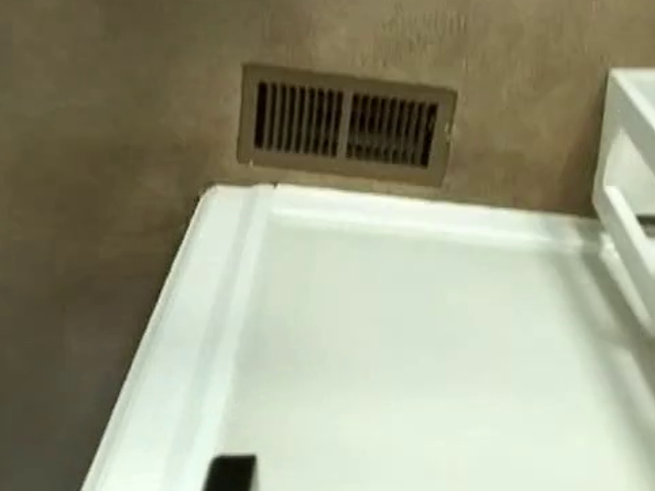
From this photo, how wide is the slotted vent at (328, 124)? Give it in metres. 0.129 metres
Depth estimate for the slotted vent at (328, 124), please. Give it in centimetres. 134.6 centimetres
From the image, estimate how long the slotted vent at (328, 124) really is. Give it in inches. 11.0 inches
